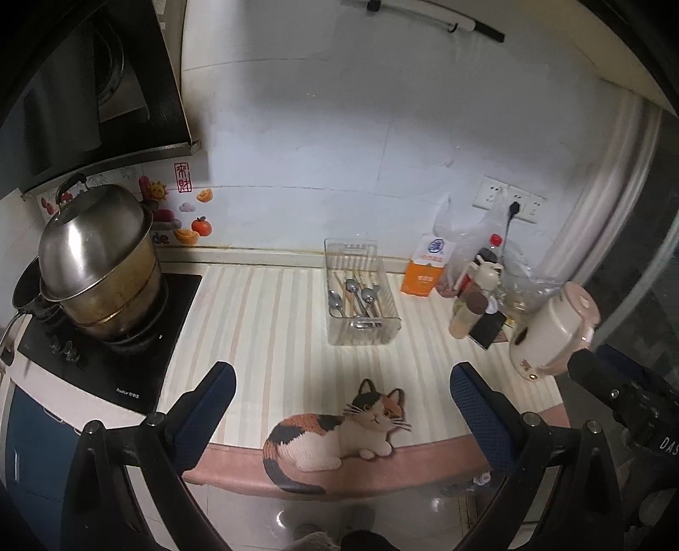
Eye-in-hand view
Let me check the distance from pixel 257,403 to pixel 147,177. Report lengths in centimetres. About 60.5 cm.
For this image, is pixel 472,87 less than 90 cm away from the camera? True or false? True.
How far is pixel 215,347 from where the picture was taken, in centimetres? About 50.9 cm.
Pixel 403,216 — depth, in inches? About 24.6 in.
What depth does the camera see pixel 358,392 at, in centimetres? About 48.8 cm.
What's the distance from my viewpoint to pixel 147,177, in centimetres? About 48.4 cm.
